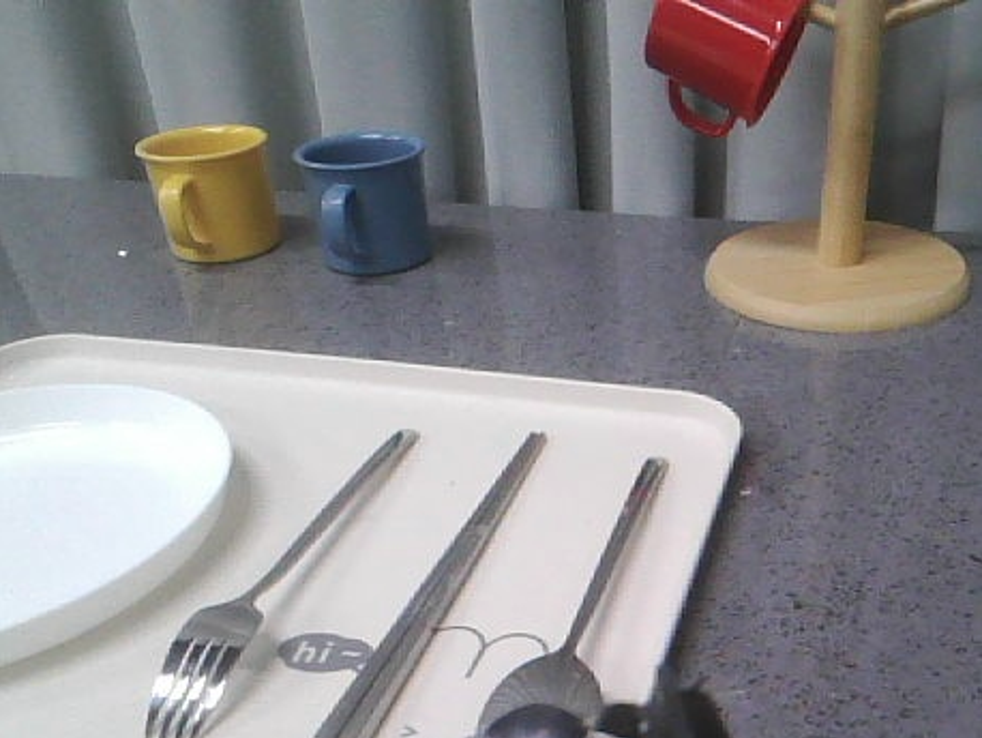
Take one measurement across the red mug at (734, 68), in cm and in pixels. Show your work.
Actual size ≈ 6.7 cm
Edges: (657, 68), (785, 68)
Apparent size = 785 - 657 = 128 px
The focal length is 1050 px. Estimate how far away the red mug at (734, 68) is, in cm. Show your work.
Distance from the camera = focal length · actual size / apparent size = 1050 · 6.7 / 128 = 55.0 cm
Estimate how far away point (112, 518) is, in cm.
41.0
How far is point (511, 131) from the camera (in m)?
0.723
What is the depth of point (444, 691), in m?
0.331
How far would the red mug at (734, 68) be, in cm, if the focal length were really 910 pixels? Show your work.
Distance from the camera = focal length · actual size / apparent size = 910 · 6.7 / 128 = 47.6 cm
